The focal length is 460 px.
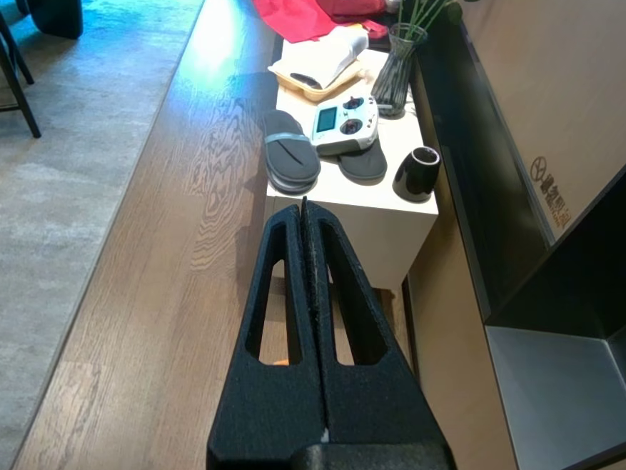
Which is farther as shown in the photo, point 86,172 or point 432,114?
point 86,172

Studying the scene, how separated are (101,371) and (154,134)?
0.932 metres

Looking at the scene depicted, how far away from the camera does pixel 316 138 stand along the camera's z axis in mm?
1091

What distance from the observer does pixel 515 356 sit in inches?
34.36

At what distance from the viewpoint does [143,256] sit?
131.2 centimetres

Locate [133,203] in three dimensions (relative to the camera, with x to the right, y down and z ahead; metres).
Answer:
(-0.584, -0.102, 1.437)

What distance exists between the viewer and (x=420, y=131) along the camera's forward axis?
4.072ft

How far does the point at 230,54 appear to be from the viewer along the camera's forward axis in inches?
83.49

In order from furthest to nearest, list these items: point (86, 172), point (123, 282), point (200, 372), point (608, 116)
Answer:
1. point (86, 172)
2. point (123, 282)
3. point (200, 372)
4. point (608, 116)

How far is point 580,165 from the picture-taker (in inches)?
29.03

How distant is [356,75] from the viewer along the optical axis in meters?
1.360

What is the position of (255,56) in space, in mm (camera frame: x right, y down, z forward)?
(-277, -836, 2132)

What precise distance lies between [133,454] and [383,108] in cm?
104.8

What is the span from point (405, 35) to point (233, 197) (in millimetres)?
717

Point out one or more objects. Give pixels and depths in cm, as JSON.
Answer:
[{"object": "wood-plank floor", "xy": [163, 301], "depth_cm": 123.1}]

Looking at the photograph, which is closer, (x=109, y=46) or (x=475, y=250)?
(x=475, y=250)

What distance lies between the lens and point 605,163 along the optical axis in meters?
0.691

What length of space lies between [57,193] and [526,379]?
138.7cm
